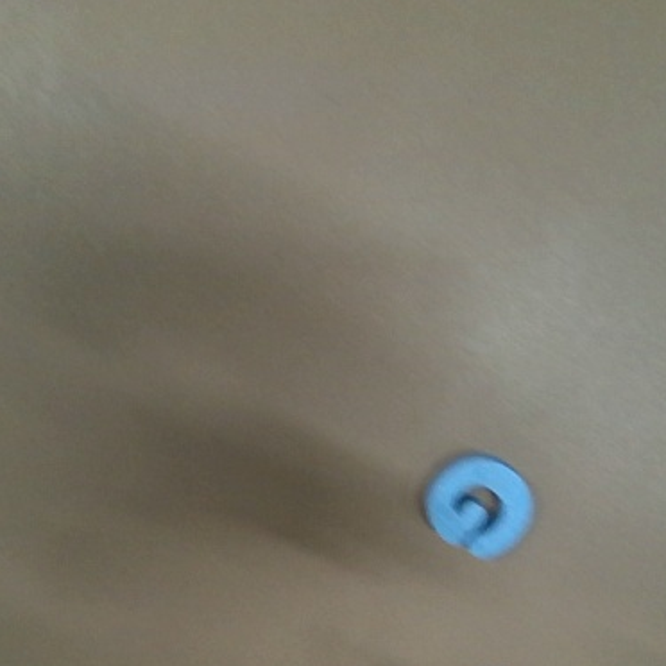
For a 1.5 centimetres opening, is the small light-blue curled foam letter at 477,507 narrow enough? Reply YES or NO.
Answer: NO
